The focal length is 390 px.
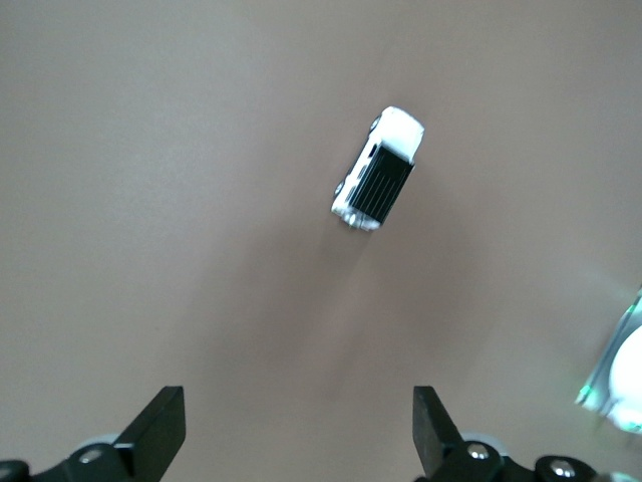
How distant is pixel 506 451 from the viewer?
51.8cm

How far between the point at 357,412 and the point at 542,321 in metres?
0.269

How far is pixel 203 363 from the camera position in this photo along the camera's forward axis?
0.407 metres

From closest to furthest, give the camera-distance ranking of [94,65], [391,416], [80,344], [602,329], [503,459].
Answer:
[503,459] < [94,65] < [80,344] < [391,416] < [602,329]

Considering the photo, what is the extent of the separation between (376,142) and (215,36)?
0.193 m

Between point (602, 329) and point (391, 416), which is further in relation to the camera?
point (602, 329)

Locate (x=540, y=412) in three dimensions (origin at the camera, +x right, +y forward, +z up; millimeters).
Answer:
(294, 524, -227)

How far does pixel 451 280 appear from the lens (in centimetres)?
46.7

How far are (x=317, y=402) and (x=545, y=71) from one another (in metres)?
0.475

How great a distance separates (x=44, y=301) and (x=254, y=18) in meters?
0.339

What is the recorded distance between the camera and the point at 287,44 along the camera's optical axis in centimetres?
39.0

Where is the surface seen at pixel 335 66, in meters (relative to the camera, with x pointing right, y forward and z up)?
(0.012, 0.404, 0.186)

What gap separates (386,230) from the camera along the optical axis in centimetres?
43.9

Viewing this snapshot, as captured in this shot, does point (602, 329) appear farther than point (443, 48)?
Yes

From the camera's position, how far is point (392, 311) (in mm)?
453

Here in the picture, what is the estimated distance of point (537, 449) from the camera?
52.9 centimetres

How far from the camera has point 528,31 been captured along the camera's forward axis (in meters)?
0.452
